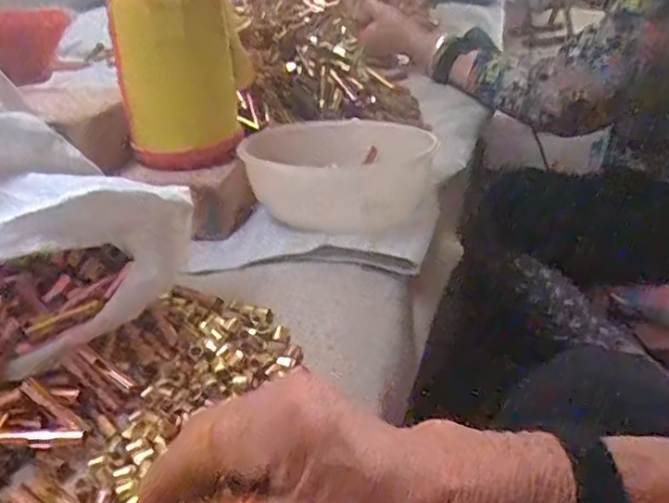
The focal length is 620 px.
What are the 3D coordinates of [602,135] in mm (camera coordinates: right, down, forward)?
(329, -142, 759)

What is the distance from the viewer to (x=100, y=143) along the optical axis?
47.6 centimetres

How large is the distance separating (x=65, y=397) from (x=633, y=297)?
2.333 feet

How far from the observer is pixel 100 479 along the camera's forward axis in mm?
310

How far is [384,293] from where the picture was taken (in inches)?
16.81

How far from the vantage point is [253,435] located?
0.734 feet

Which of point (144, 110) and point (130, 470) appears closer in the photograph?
point (130, 470)

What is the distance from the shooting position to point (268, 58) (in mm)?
622

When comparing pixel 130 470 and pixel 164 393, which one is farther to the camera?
pixel 164 393

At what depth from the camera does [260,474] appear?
220 mm

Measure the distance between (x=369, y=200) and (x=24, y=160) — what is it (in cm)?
23.1

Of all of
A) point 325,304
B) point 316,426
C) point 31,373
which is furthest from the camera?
point 325,304

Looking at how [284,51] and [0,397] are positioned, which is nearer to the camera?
[0,397]

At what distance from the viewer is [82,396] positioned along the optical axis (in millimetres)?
350

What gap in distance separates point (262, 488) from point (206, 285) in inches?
9.26

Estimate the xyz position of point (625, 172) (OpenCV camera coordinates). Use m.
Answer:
(0.383, -0.104, 0.814)

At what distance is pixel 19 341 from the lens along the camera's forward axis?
36.4cm

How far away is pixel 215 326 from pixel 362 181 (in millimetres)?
151

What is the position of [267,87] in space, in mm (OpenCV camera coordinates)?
(-66, -161, 608)

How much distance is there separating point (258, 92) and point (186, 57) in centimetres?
14.7

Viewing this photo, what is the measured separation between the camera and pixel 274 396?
23.2 centimetres

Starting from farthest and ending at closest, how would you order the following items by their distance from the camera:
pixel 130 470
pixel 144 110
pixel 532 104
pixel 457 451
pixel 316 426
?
pixel 532 104 > pixel 144 110 > pixel 130 470 > pixel 457 451 > pixel 316 426

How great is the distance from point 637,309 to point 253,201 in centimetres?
57.8
